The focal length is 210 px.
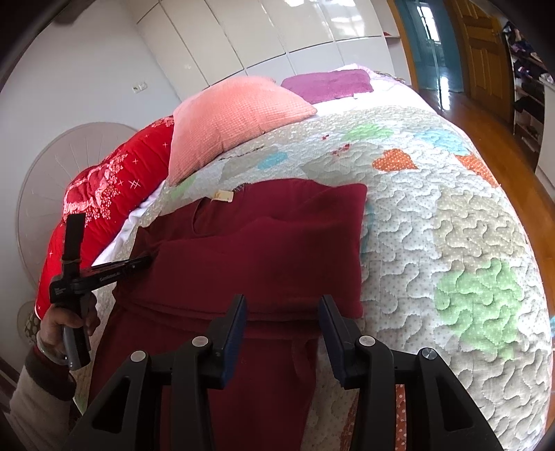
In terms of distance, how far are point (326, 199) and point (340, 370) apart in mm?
188

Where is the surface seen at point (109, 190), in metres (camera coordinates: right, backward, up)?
(-0.514, -0.484, 0.170)

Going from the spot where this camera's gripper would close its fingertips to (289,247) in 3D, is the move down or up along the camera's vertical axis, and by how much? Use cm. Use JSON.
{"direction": "up", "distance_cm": 3.5}

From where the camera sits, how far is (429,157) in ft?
0.737

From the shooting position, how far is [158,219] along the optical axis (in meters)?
0.385

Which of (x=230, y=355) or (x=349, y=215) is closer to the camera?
(x=230, y=355)

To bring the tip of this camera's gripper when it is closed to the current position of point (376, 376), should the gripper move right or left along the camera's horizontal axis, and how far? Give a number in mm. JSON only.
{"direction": "right", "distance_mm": 31}

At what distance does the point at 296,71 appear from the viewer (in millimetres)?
1411

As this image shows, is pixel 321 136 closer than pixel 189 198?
Yes

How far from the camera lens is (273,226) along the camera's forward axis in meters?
0.226

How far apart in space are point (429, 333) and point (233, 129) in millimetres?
533

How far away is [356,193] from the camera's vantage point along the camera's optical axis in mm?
214

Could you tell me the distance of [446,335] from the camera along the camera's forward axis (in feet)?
0.364

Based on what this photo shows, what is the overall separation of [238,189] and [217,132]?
22.1 cm

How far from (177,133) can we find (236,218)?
39.7 centimetres

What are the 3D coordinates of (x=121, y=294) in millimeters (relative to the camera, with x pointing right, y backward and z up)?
(-256, -274, -78)

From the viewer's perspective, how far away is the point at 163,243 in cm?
29.2

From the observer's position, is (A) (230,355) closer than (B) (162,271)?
Yes

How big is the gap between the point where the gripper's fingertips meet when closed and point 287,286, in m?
0.049

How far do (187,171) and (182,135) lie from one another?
10.1 centimetres

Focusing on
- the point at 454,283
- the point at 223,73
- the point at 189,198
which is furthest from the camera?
the point at 223,73

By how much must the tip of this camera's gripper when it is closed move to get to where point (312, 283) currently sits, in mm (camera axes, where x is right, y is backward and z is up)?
(26, -41, 6)

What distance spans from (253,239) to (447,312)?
0.651 feet

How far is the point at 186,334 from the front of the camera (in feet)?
0.640

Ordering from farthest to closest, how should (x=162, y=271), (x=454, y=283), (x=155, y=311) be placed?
(x=162, y=271) → (x=155, y=311) → (x=454, y=283)

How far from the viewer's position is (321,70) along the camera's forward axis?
1355mm

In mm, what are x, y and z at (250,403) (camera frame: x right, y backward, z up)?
(-21, -130, -120)
